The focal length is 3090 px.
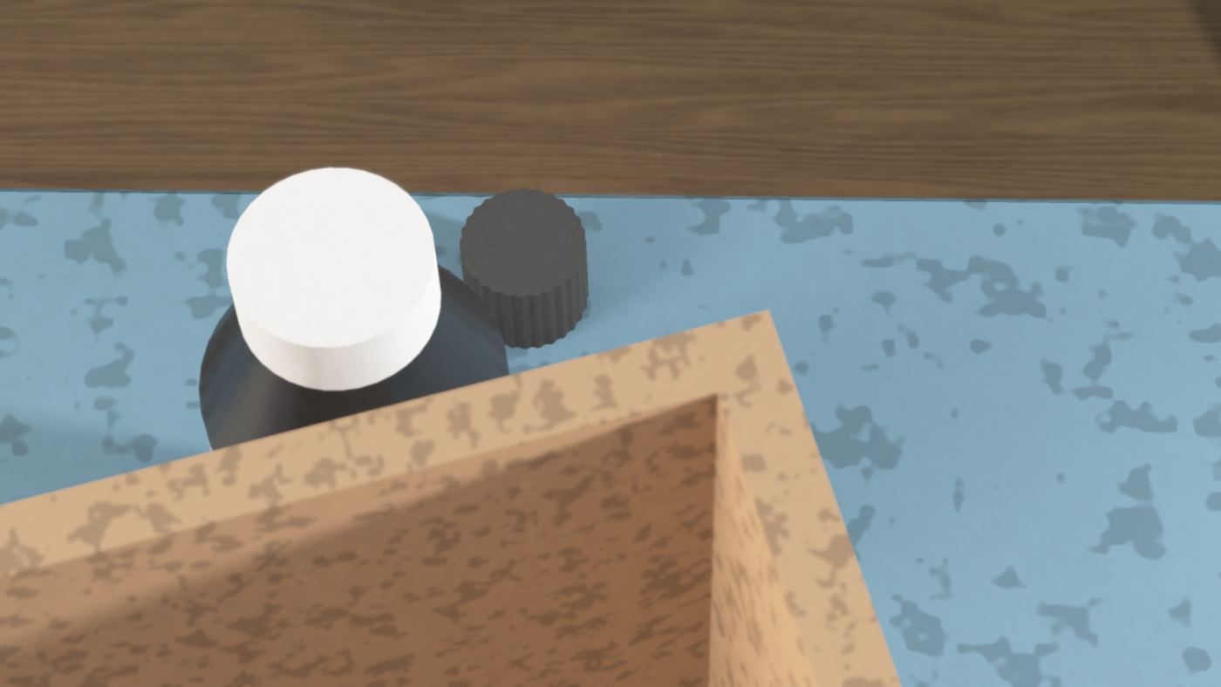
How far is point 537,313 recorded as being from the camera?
56.9 cm

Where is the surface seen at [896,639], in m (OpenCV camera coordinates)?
(0.051, 0.053, 0.551)

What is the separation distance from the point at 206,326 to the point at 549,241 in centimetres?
6.9

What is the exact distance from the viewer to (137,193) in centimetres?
59.9

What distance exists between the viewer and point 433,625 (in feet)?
1.16

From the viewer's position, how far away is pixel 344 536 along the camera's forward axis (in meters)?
0.33

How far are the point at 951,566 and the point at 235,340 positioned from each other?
15.7 cm

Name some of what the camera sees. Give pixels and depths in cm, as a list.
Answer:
- cap (527, 265): 56.6 cm

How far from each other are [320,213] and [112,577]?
0.13 meters

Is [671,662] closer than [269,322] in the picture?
Yes

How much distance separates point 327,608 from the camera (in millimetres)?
343

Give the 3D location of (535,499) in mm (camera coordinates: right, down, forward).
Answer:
(-8, 17, 334)

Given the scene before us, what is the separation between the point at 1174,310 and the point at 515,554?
0.27 metres

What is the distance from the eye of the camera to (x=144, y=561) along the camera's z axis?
12.62 inches

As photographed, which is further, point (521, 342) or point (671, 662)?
point (521, 342)

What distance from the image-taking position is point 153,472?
320 millimetres

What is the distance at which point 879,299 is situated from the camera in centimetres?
58.5

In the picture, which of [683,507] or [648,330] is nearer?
[683,507]
